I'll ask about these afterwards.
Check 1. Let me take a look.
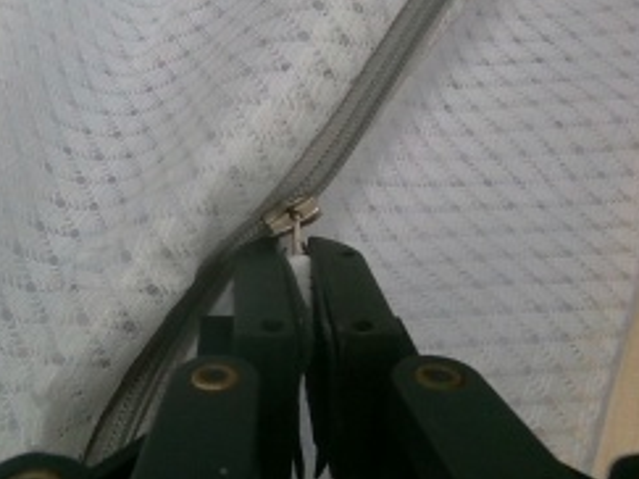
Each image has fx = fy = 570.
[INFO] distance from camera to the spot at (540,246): 0.162m
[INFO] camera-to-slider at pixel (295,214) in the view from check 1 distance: 0.103m
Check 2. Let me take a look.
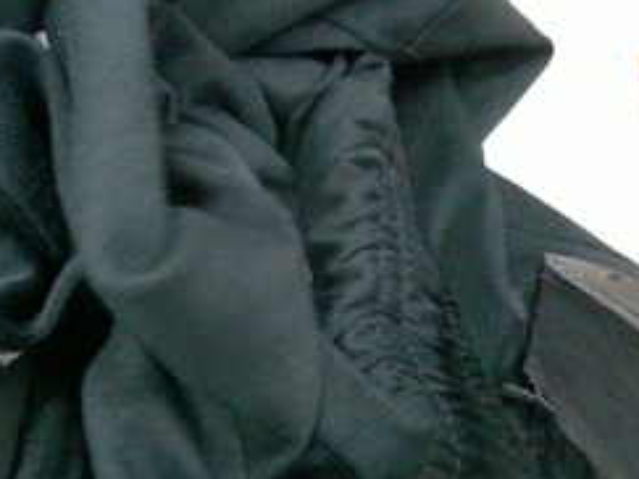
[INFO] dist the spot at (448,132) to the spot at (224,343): 0.094m
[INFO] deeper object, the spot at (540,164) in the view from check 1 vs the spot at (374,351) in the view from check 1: the spot at (540,164) in the view from check 1
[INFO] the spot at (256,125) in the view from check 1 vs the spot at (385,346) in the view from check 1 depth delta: 0.022m
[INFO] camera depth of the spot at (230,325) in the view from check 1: 0.086m
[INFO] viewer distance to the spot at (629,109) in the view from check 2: 0.211m
